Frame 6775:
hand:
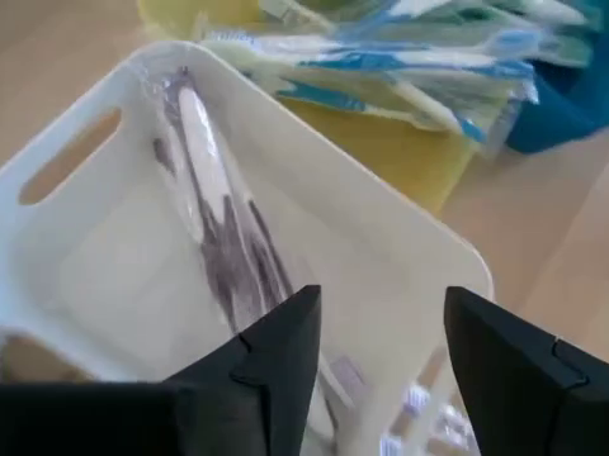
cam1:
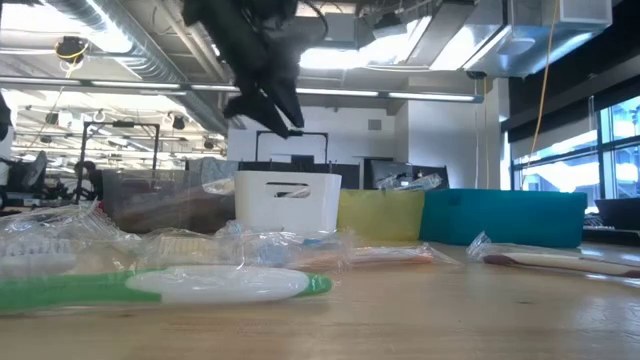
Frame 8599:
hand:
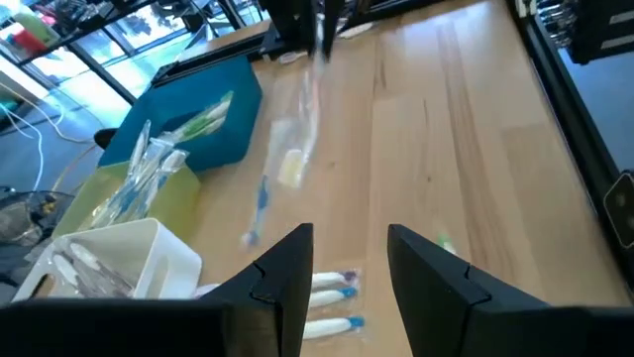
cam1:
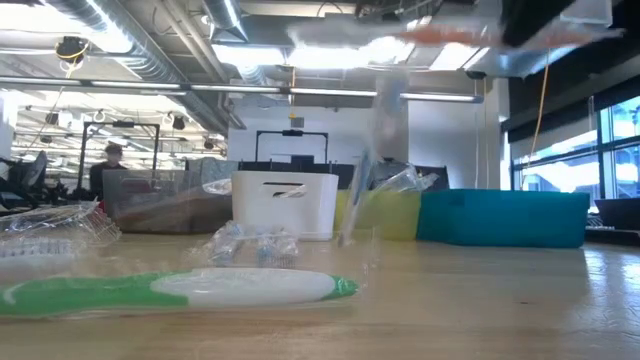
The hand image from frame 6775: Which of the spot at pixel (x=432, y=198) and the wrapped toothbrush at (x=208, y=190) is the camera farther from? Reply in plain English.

I think the spot at pixel (x=432, y=198).

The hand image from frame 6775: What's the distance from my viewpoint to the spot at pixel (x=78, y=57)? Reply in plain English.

26.4cm, roughly.

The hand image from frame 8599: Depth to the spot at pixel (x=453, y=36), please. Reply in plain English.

Roughly 46.1cm from the viewpoint.

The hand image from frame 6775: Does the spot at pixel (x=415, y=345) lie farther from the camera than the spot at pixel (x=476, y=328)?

yes

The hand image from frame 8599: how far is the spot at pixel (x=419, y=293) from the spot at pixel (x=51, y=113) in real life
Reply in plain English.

Around 469.9cm.

